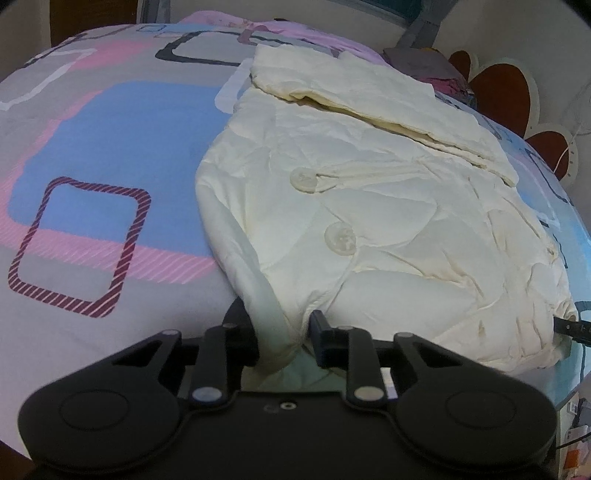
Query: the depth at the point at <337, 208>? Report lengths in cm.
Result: 18.8 centimeters
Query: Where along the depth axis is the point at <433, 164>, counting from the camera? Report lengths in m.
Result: 0.268 meters
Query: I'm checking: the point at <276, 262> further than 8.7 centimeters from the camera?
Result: Yes
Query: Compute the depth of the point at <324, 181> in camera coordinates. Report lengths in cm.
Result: 20.5 centimeters
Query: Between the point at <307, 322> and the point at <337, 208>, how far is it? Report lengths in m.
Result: 0.084 meters
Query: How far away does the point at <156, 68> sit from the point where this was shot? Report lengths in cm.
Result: 31.9 centimeters
